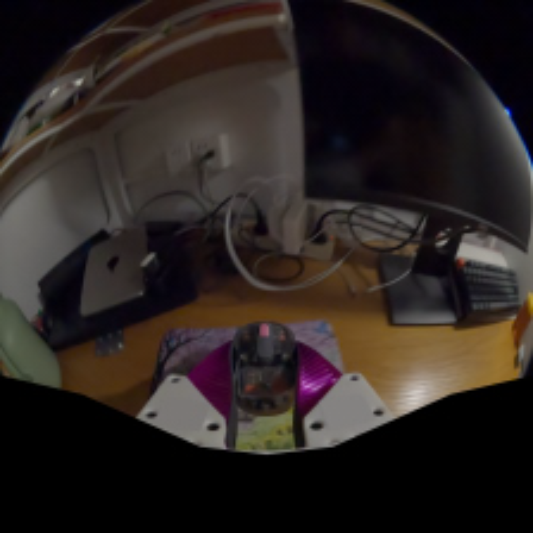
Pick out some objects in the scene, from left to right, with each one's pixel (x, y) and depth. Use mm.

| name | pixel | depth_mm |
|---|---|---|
| silver laptop | [113, 277] | 341 |
| white wall socket | [177, 158] | 450 |
| white wall socket | [215, 143] | 418 |

